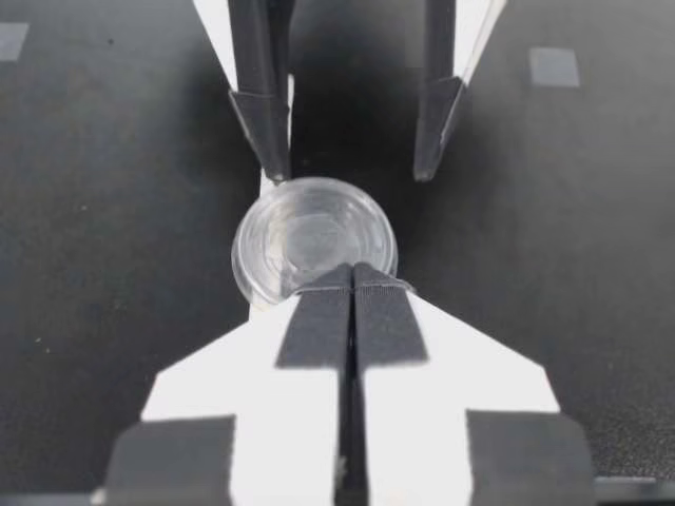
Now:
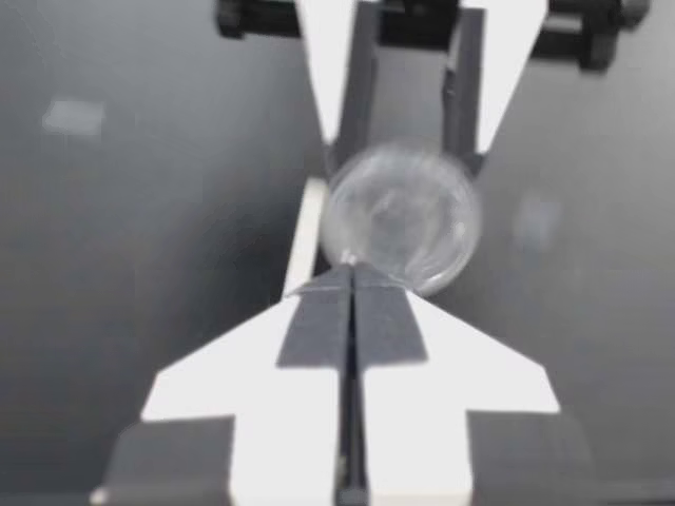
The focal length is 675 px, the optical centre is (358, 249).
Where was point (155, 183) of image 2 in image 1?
[95, 79]
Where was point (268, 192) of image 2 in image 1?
hidden
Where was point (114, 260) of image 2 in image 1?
[62, 183]
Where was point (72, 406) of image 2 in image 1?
[43, 361]
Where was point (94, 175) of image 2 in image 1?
[22, 84]
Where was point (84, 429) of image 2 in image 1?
[62, 385]
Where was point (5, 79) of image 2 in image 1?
out of view
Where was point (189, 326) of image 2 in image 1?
[161, 244]
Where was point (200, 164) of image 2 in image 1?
[145, 44]
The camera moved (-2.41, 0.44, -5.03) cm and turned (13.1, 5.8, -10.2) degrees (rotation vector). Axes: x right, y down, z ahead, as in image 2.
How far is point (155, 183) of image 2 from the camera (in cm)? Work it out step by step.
In image 1: (95, 79)
Lens distortion: small
With the camera's turn undone = (95, 79) rotated by (-13.1, -5.8, 10.2) degrees = (46, 183)
Disparity in x = 46 - 155 = -109 px
Pixels from centre = 46 - 358 = -312 px
Depth = (focal length * move right - pixels from centre * move ahead) / disparity = (675 * (-2.41) - (-312) * (-5.03)) / (-109) = (-1626.75 - 1569.36) / (-109) = -3196.11 / (-109) = 29.3 cm
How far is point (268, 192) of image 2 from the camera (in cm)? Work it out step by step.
In image 1: hidden, so can't triangulate
Depth by eye: about 30.6 cm
